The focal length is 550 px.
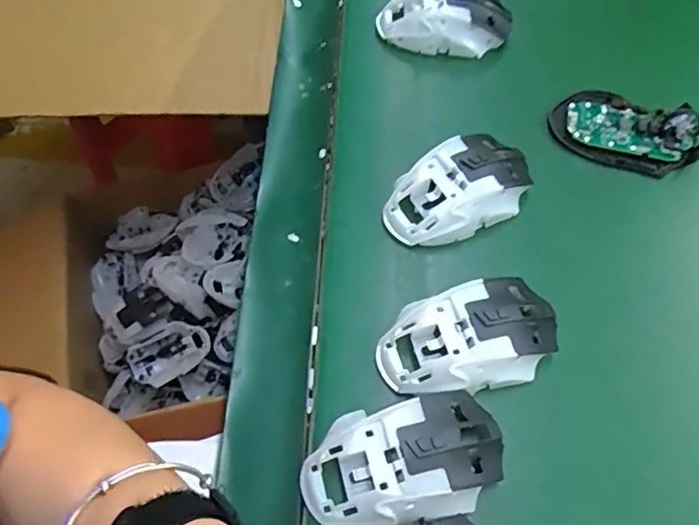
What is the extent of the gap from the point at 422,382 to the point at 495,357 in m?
0.047

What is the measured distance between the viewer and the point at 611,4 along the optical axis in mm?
531

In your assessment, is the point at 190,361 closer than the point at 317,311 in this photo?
No

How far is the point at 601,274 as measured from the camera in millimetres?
425

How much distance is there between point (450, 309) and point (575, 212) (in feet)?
0.514

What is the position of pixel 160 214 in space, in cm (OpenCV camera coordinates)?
(-31.1, -7.9, 91.1)

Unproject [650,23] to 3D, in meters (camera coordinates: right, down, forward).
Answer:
(0.283, -0.225, 0.521)

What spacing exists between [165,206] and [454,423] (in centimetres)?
73.1

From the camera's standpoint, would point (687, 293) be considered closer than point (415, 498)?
No

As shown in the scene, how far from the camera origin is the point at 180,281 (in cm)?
76.7

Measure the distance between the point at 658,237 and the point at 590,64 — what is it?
6.79 inches

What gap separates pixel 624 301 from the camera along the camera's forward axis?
423 millimetres

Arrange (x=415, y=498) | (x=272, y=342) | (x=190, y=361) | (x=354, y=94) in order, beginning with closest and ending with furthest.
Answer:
(x=415, y=498) < (x=272, y=342) < (x=354, y=94) < (x=190, y=361)

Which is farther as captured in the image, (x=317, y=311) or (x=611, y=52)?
(x=611, y=52)

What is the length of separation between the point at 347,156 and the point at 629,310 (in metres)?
0.249

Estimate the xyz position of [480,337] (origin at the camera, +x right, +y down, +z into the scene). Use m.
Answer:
(0.080, 0.045, 0.336)

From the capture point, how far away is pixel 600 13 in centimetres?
52.3

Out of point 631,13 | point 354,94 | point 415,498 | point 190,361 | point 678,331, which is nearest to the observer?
point 415,498

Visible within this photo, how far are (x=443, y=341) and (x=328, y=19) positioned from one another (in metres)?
0.332

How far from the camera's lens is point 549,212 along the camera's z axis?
16.76 inches

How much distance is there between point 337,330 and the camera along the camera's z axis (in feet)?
1.241

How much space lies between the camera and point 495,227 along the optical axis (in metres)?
0.414

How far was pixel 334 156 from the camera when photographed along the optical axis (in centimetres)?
44.5
